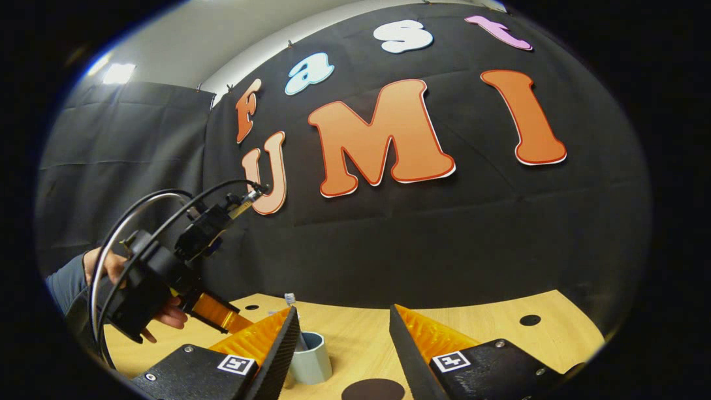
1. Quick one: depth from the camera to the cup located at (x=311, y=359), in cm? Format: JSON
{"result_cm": 21.2}
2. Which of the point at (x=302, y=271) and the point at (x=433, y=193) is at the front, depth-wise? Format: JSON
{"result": "point at (x=433, y=193)"}
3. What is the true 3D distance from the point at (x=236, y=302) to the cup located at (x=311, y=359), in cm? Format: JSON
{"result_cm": 57.0}
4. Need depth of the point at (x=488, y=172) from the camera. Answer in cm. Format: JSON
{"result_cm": 37.0}
